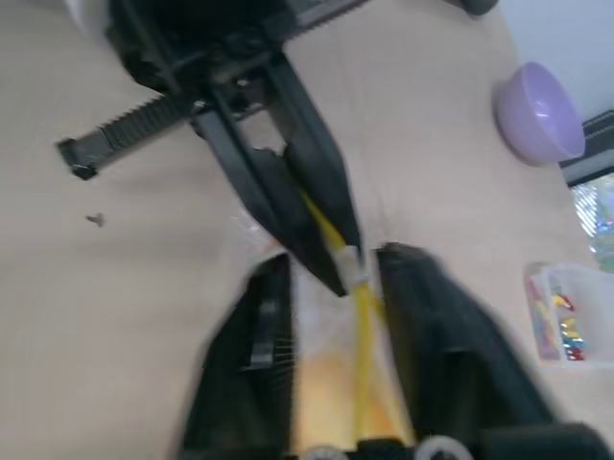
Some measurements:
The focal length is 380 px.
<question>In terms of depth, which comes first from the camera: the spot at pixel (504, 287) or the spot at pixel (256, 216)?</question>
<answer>The spot at pixel (256, 216).</answer>
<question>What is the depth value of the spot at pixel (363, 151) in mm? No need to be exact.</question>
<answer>Estimated at 300 millimeters.</answer>
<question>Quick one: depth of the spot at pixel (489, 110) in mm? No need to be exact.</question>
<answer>It's 450 millimeters away.</answer>
